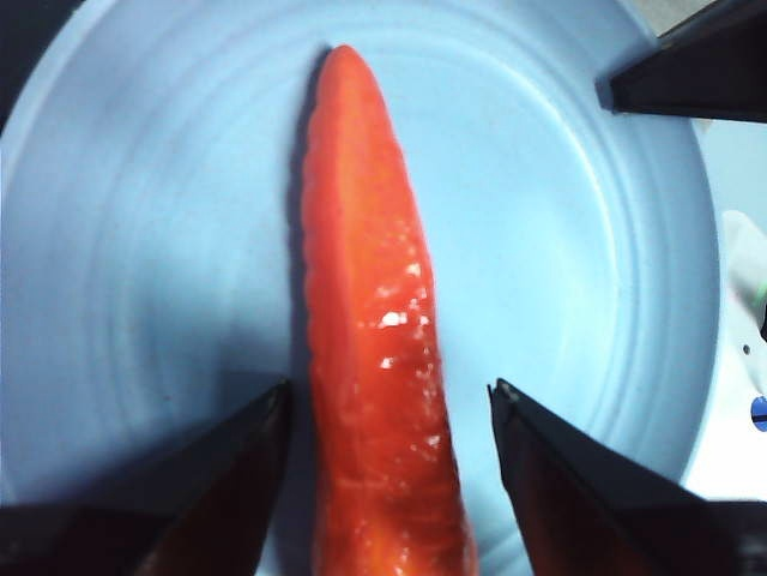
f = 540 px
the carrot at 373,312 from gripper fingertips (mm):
26
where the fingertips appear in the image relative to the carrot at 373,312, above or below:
below
